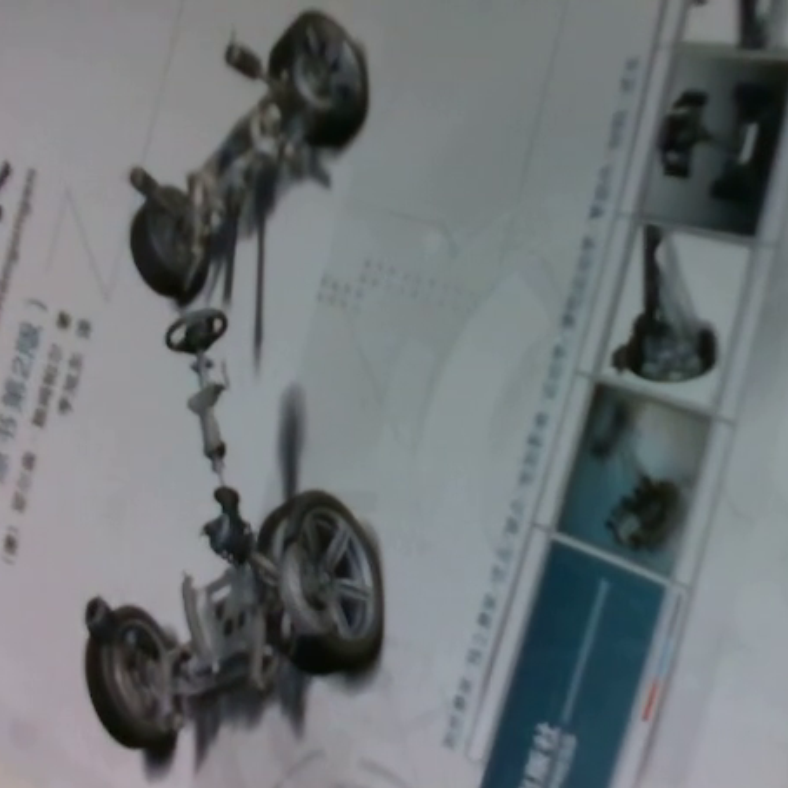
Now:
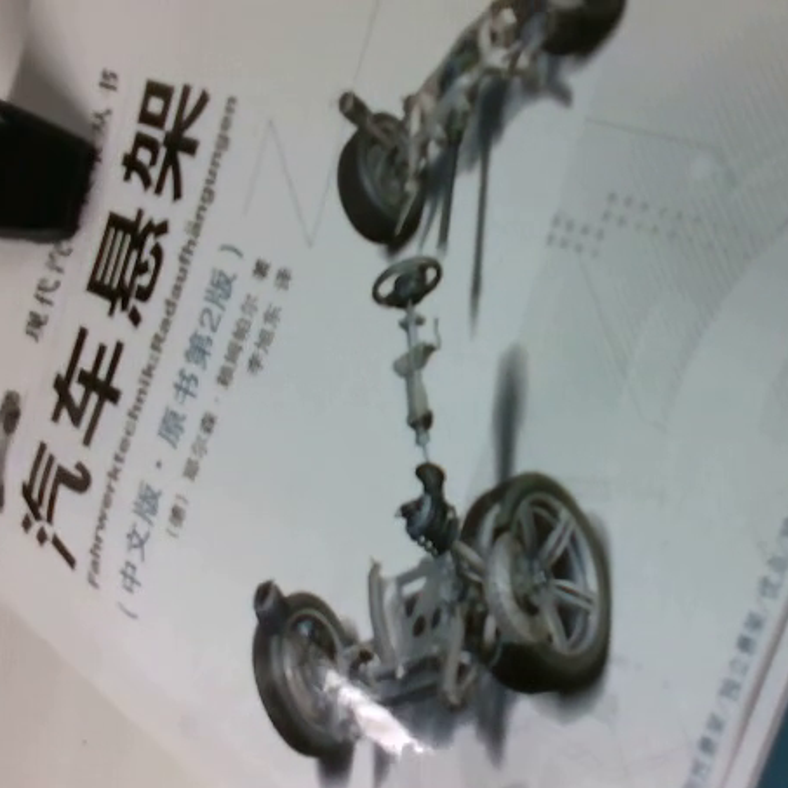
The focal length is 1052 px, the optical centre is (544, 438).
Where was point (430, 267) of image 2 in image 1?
[217, 318]
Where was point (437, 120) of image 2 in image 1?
[217, 195]
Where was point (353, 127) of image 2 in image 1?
[143, 198]
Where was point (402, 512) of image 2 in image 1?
[206, 530]
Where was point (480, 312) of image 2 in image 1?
[263, 356]
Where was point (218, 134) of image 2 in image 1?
[20, 201]
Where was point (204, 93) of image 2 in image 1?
[6, 165]
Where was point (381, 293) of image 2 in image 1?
[174, 340]
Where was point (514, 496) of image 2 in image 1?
[299, 511]
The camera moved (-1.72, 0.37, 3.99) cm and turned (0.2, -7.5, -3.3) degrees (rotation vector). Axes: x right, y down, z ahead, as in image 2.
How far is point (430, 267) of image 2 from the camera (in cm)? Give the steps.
Same point in image 1: (217, 318)
Lens distortion: small
With the camera's turn undone = (217, 318) rotated by (-0.2, 7.5, 3.3) degrees = (370, 311)
Shift in x = 370 - 430 = -60 px
Pixels from centre = 370 - 544 = -174 px
Depth = (focal length * move right - pixels from centre * move ahead) / shift = (1052 * (-1.72) - (-174) * 3.99) / (-60) = (-1809.44 - (-694.26)) / (-60) = -1115.18 / (-60) = 18.6 cm
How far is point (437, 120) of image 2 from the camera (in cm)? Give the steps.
Same point in image 1: (217, 195)
Lens distortion: small
With the camera's turn undone = (217, 195) rotated by (-0.2, 7.5, 3.3) degrees = (377, 192)
Shift in y = 192 - 120 = 72 px
Pixels from centre = 192 - 438 = -246 px
Depth = (focal length * move down - pixels from centre * move ahead) / shift = (1052 * 0.37 - (-246) * 3.99) / 72 = (389.24 - (-981.54)) / 72 = 1370.78 / 72 = 19.0 cm
